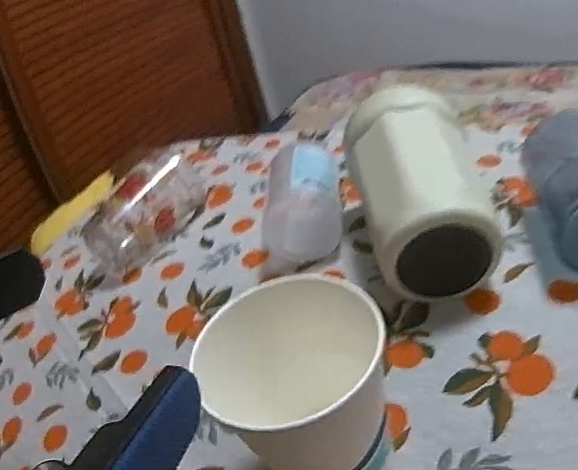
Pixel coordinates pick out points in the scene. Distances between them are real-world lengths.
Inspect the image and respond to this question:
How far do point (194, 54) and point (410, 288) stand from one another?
3.881ft

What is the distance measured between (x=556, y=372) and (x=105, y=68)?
1.06m

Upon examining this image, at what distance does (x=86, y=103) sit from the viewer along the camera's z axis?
3.174 ft

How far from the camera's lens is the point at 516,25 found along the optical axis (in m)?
1.86

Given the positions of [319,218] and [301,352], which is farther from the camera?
[319,218]

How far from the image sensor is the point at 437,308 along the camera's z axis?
271mm

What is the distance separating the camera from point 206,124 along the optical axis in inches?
52.45

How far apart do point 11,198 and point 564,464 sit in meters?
0.97

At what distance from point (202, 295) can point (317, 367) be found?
17.0 centimetres

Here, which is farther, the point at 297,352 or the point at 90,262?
the point at 90,262

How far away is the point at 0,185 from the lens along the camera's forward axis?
829 mm

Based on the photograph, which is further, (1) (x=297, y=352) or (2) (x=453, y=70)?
(2) (x=453, y=70)

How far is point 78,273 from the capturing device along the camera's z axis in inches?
16.87

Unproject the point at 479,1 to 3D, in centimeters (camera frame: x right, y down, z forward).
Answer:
(80.1, -104.6, 187.0)

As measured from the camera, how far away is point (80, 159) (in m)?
0.97

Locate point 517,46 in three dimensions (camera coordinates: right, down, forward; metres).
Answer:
(0.995, -0.865, 1.913)

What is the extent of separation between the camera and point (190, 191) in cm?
42.6
